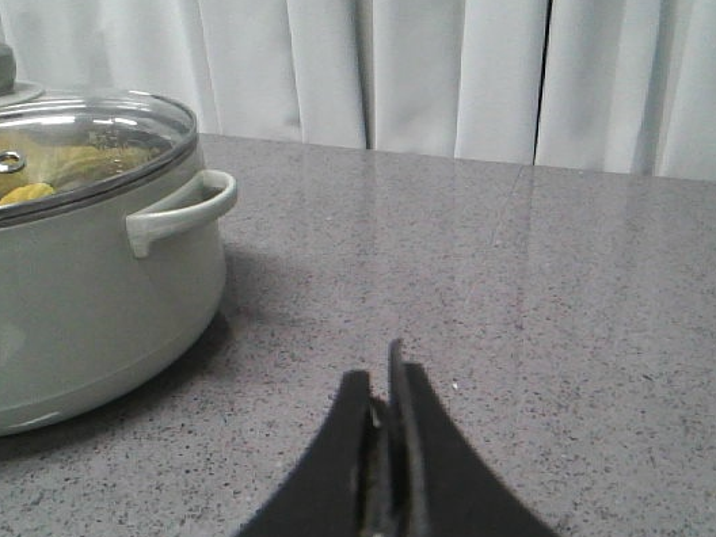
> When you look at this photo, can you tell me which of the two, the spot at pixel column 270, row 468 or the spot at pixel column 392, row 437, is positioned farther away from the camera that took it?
the spot at pixel column 270, row 468
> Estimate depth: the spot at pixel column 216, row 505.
13.4 in
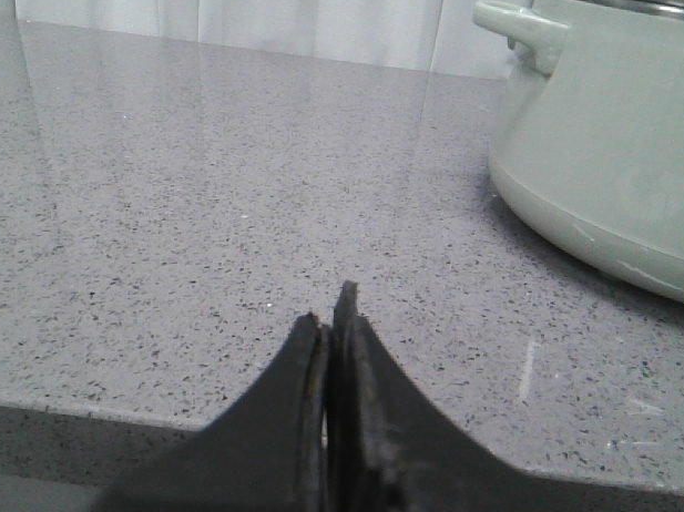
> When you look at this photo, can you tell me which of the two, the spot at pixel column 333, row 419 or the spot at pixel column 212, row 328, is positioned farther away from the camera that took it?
the spot at pixel column 212, row 328
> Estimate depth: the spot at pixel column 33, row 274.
9.7 in
